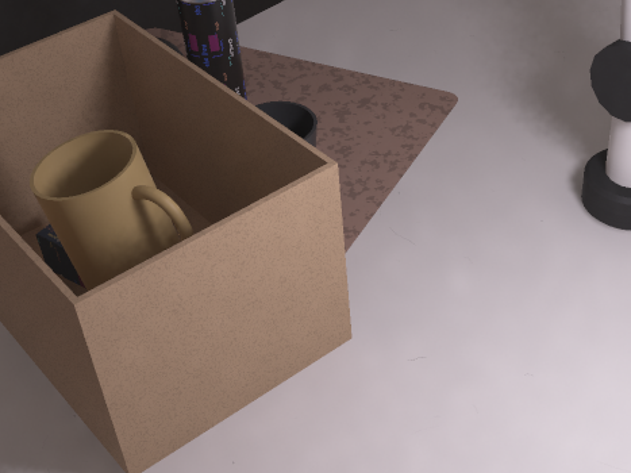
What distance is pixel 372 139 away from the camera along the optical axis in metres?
1.014

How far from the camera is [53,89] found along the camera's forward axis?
2.916ft

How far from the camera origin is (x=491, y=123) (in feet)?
3.345

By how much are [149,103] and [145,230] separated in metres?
0.193

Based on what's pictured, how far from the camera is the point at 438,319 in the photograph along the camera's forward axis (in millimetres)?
823

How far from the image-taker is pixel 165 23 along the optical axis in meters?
1.598

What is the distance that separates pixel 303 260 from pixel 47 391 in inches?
9.04

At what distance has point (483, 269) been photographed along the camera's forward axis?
2.830 feet

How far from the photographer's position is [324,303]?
771 mm

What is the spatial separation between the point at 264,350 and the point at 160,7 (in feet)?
3.109

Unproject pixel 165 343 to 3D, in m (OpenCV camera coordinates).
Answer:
(-0.098, 0.070, 0.685)

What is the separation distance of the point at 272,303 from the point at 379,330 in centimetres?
12.1

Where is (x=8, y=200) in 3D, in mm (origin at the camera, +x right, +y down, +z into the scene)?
(-265, -31, 914)

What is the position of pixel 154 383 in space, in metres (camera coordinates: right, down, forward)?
(-0.107, 0.097, 0.697)

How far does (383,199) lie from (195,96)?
0.677 ft

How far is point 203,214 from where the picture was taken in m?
0.936

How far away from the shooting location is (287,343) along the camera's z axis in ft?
2.514
